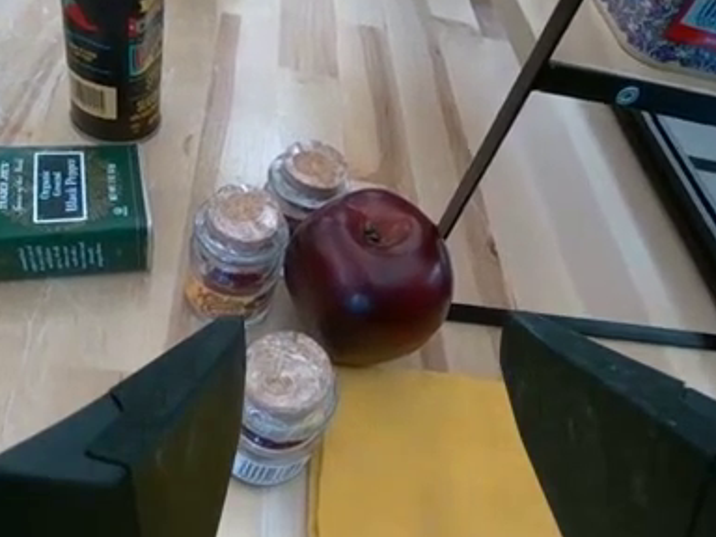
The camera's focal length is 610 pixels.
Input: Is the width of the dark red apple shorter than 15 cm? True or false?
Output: True
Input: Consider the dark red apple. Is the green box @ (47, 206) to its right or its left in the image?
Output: Left
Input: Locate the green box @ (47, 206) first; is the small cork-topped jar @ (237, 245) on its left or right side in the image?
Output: Right
